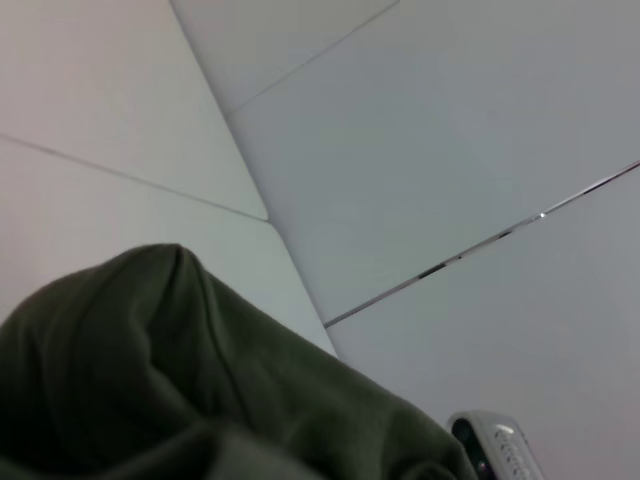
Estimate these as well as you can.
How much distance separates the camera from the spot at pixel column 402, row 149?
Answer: 0.868 meters
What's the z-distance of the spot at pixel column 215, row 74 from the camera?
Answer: 0.977 meters
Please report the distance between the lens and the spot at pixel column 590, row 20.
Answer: 0.792 meters
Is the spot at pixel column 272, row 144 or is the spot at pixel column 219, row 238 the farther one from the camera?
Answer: The spot at pixel column 272, row 144
